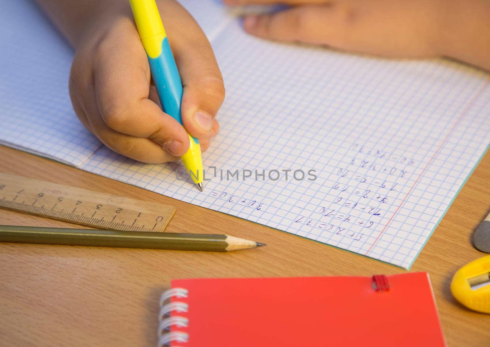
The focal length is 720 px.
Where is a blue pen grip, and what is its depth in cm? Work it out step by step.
Location: (167, 81)
Endpoints: (161, 41), (197, 143)
Apparent size = √((197 − 161)² + (143 − 41)²) = 108 px
Actual size ≈ 5.2 cm
Distance = focal length × actual size / apparent size = 720 × 5.2 / 108 = 34.7 cm
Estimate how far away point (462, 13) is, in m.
0.41
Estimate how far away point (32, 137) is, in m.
0.39
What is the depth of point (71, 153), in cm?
38.2
